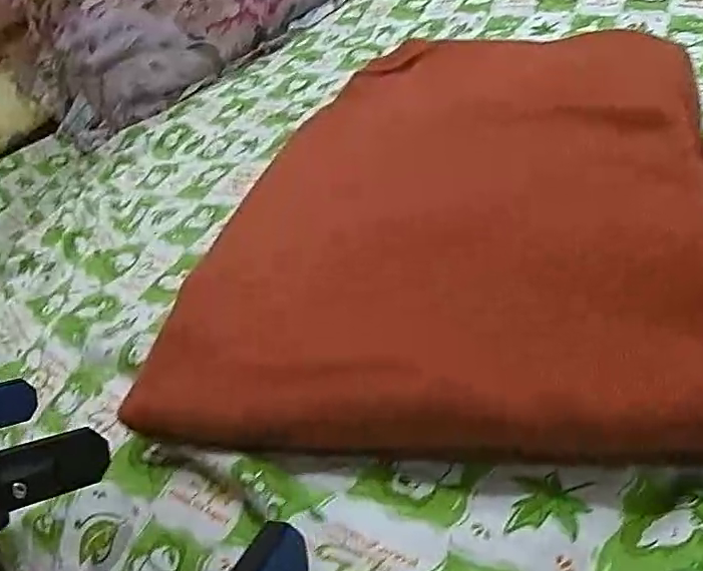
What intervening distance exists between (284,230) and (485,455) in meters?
0.14

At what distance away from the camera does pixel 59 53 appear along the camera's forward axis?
0.64 m

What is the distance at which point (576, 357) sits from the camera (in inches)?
6.69

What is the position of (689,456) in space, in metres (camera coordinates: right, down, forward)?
(0.097, 0.049, 0.155)

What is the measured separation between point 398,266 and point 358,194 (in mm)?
64

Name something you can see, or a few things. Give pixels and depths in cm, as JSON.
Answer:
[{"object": "crumpled floral cloth", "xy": [193, 4], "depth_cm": 64.4}]

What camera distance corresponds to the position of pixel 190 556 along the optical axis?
0.659 ft

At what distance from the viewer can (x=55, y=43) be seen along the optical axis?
2.094ft

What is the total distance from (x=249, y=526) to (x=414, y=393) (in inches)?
3.02

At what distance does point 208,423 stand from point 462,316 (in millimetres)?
99

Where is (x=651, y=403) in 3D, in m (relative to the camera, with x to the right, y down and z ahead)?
(0.080, 0.031, 0.150)

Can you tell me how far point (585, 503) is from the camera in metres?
0.17

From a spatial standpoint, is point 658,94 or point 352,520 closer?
point 352,520

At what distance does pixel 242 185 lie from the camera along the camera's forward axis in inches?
16.58

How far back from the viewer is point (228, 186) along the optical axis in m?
0.43

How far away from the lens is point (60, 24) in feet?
2.07

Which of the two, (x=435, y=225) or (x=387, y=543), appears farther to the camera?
(x=435, y=225)

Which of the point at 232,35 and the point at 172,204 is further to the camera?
the point at 232,35
